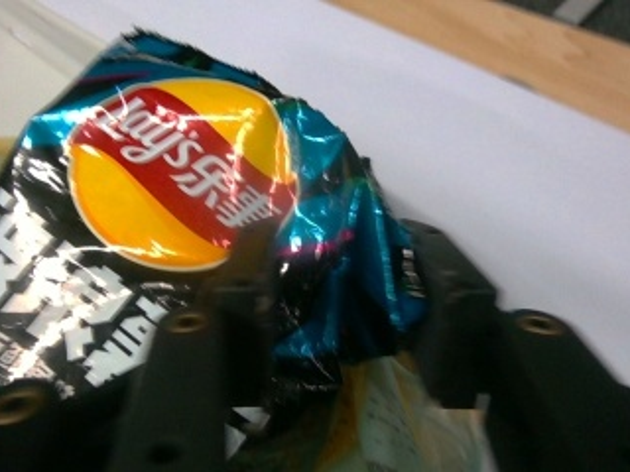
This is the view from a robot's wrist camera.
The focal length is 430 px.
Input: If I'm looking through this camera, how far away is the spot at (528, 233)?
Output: ~198 mm
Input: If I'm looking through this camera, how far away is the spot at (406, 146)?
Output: ~230 mm
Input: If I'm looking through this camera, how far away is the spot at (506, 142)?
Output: ~225 mm
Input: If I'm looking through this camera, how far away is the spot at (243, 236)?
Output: ~87 mm
